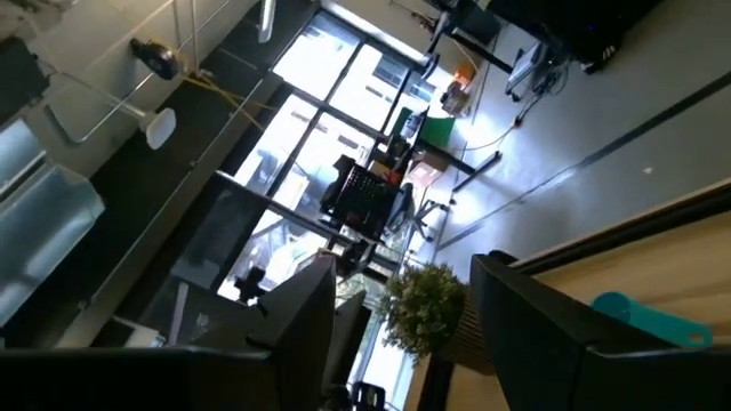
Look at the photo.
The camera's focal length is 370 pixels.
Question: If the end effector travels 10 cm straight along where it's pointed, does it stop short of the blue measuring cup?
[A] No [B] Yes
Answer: B

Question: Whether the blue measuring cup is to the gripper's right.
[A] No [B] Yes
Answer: B

